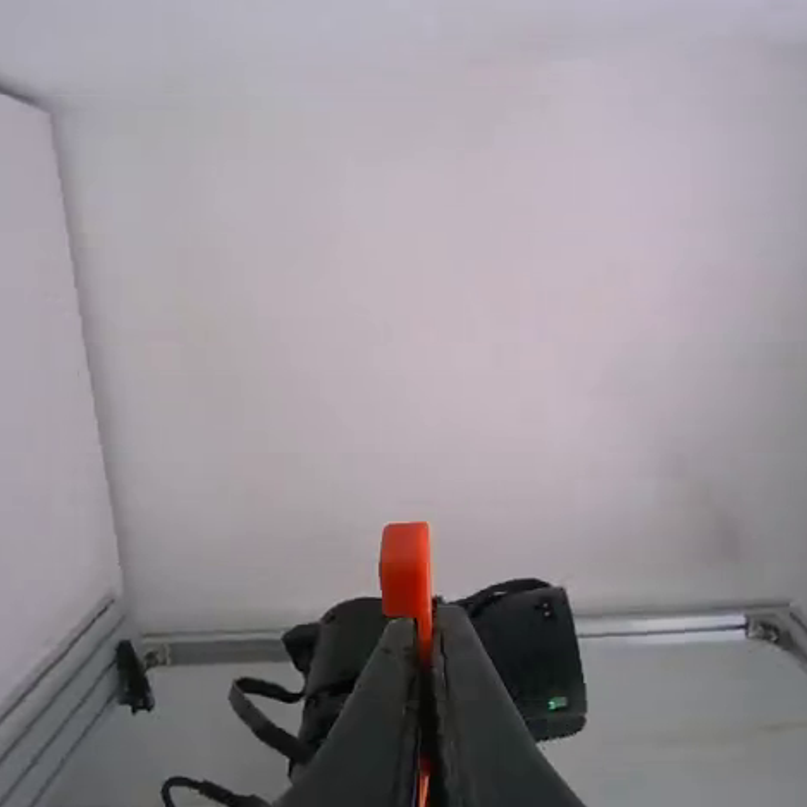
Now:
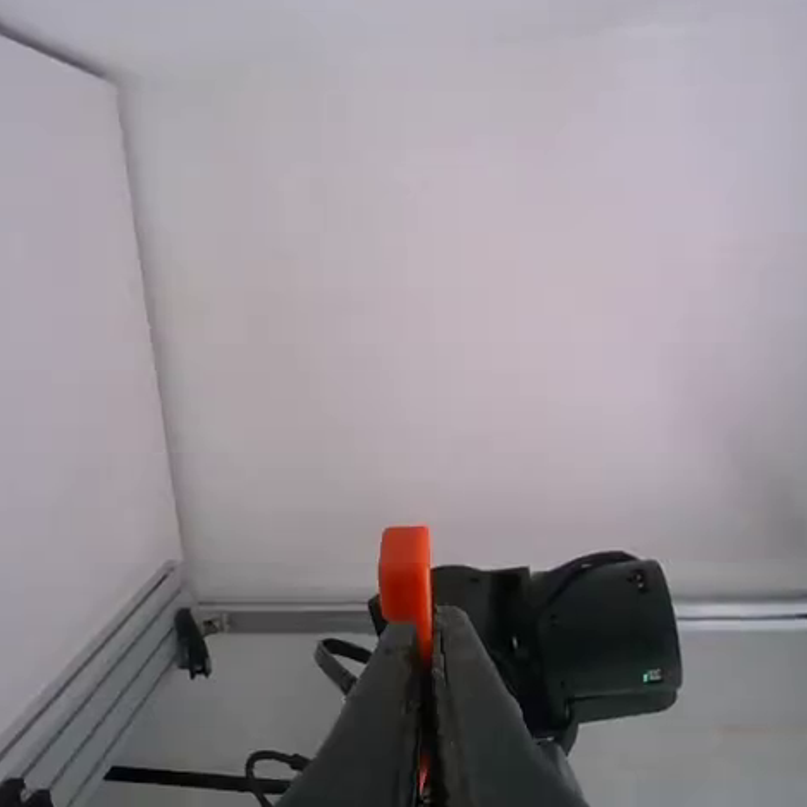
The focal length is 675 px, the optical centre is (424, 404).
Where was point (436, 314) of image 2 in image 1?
[376, 338]
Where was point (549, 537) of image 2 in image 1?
[493, 557]
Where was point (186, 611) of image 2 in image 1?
[127, 644]
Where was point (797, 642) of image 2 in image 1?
[729, 653]
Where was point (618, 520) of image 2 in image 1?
[559, 538]
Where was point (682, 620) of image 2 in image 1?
[623, 635]
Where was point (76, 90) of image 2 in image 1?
[8, 117]
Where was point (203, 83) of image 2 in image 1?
[141, 111]
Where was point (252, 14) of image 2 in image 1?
[186, 46]
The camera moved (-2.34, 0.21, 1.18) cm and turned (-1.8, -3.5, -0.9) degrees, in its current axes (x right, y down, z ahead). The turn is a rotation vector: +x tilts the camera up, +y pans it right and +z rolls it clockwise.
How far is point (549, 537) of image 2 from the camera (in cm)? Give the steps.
In image 1: (493, 557)
Lens distortion: small
Corrected for the turn = (493, 557) rotated by (1.8, 3.5, 0.9) degrees = (532, 537)
Shift in x = 532 - 549 = -17 px
Pixels from centre = 532 - 424 = 108 px
Depth = (focal length × move right - pixels from centre × move ahead) / shift = (675 × (-2.34) - 108 × 1.18) / (-17) = (-1579.5 - 127.44) / (-17) = -1706.94 / (-17) = 100.4 cm
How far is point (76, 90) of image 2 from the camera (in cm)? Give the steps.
In image 1: (8, 117)
Lens distortion: small
Corrected for the turn = (8, 117) rotated by (1.8, 3.5, 0.9) degrees = (62, 96)
Shift in x = 62 - 76 = -14 px
Pixels from centre = 62 - 424 = -362 px
Depth = (focal length × move right - pixels from centre × move ahead) / shift = (675 × (-2.34) - (-362) × 1.18) / (-14) = (-1579.5 - (-427.16)) / (-14) = -1152.34 / (-14) = 82.3 cm
